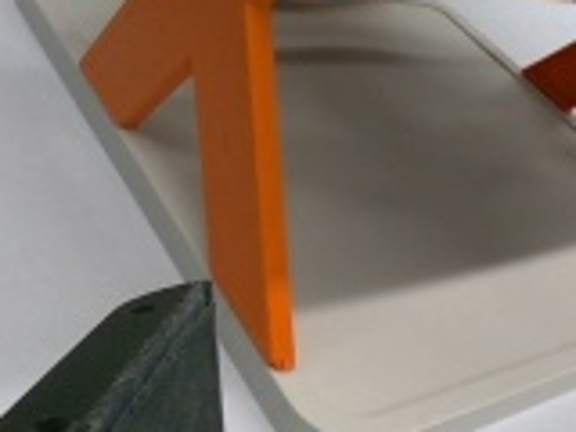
1. How far away does the spot at (192, 27) sit from the point where this was shot? No need to be exact. Tell me briefly.
The camera is 22 centimetres from the spot at (192, 27).
2. What depth does the camera see the spot at (516, 401) at? No need to be exact. Tell me briefly.
Roughly 23 centimetres.
3. Which one is more distant from the lens: the spot at (48, 325) or the spot at (520, 325)? Tell me briefly.
The spot at (520, 325), by depth.
4. What's the camera-distance offset of the spot at (293, 70) beyond the spot at (397, 369)? No need to be exact. Tell me briefly.
Estimated 12 centimetres.
5. depth from camera for the spot at (520, 131)
No need to be exact. Tell me briefly.
37 centimetres, roughly.
6. What is the distance between the spot at (192, 27) and the spot at (520, 325), measured point to point? No need to be exact. Tell me briefly.
14 centimetres
